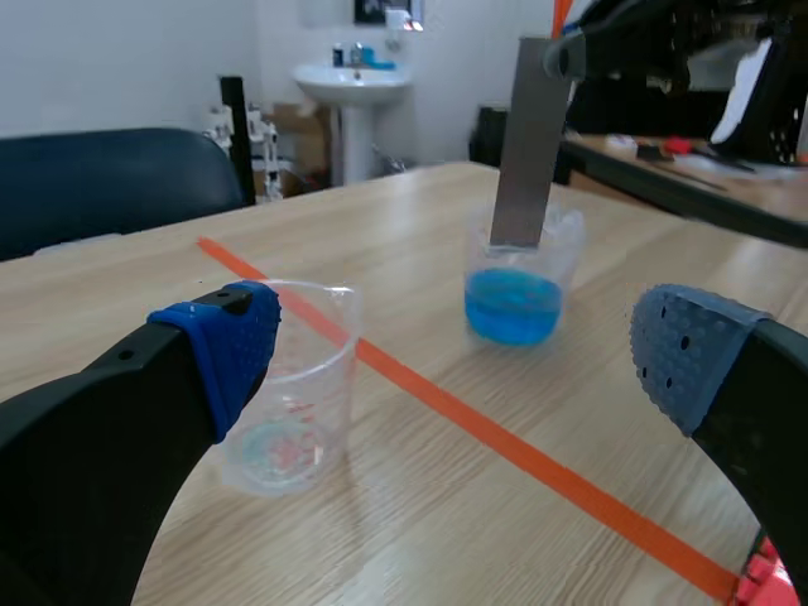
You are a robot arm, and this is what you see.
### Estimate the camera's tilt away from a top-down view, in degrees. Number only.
61

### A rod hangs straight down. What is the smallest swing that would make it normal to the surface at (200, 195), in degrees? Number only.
66

